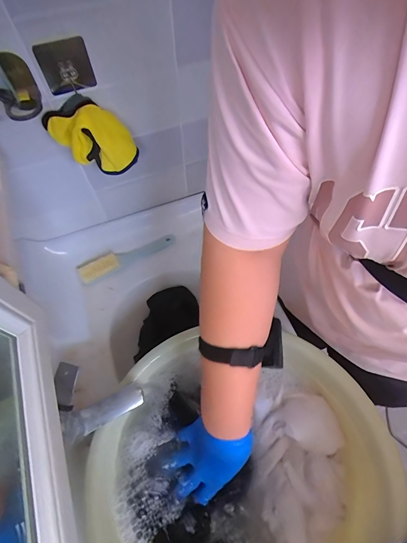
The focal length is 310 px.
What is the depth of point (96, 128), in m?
0.501
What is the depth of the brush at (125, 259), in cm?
76.6
